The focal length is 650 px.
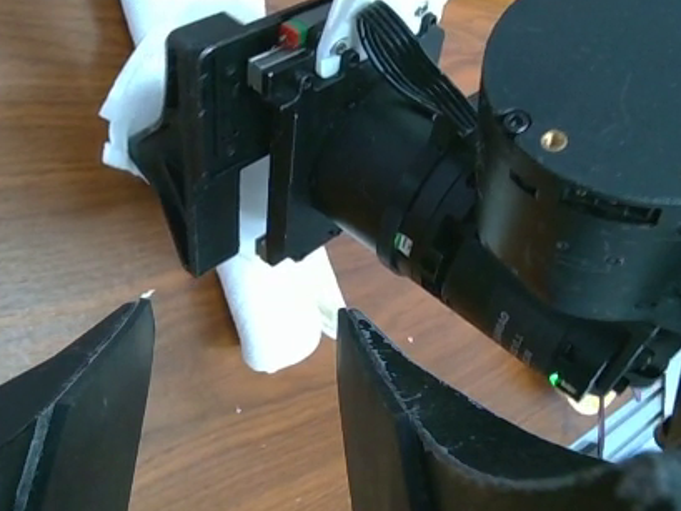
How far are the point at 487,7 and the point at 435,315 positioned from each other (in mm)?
237

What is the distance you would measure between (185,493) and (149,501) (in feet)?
0.070

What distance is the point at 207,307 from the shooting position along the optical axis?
12.89 inches

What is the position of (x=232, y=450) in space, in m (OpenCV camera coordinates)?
(-0.058, 0.103, 0.349)

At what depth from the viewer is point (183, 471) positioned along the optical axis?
0.327m

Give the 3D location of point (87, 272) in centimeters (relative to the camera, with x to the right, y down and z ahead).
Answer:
(-11.1, 0.7, 27.7)

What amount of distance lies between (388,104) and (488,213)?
2.70 inches

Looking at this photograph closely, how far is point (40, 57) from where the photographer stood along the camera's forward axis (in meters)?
0.252

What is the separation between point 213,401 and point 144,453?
44 mm

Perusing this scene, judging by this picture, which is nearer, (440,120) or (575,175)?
(575,175)

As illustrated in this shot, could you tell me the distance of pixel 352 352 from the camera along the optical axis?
11.8 centimetres

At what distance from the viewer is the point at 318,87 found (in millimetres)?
188

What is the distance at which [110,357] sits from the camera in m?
0.106

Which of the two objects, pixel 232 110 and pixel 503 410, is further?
pixel 503 410

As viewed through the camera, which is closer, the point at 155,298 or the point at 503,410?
the point at 155,298

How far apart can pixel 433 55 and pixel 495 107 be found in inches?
4.56

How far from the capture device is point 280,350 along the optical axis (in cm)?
31.9

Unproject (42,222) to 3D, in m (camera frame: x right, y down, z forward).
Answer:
(-0.124, -0.014, 0.260)

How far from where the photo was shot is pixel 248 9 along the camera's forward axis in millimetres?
291

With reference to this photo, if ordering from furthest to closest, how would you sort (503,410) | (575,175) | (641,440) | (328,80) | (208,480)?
(641,440)
(503,410)
(208,480)
(328,80)
(575,175)

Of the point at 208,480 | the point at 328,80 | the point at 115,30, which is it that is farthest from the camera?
the point at 208,480

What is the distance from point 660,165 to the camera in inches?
4.48

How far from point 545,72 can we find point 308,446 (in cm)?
31.3
